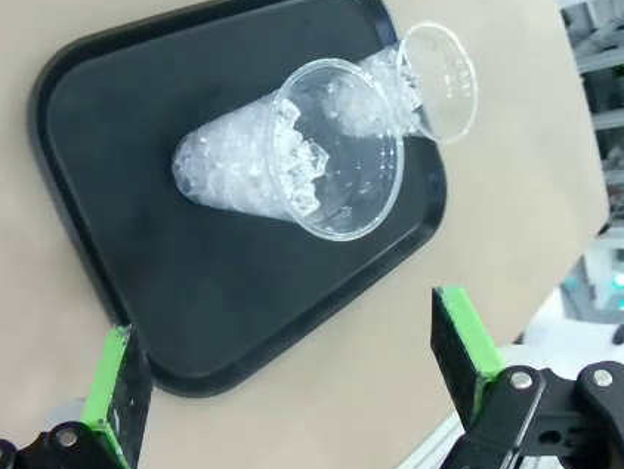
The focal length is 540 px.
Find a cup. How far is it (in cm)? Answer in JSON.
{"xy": [280, 157], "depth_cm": 24.8}
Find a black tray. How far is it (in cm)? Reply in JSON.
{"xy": [218, 290], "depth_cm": 38.8}
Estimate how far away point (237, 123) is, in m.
0.295
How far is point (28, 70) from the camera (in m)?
0.330
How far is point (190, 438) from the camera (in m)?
0.362
